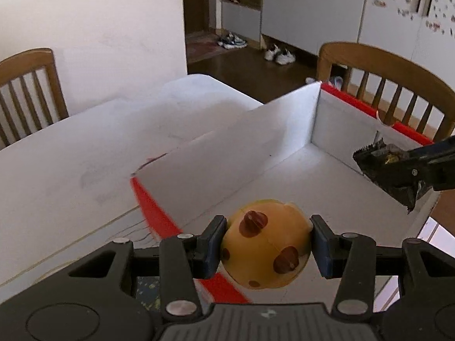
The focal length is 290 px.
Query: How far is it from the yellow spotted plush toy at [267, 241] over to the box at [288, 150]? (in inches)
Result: 12.4 inches
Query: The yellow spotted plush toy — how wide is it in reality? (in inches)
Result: 1.5 inches
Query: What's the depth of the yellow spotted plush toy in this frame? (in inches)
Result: 4.3 inches
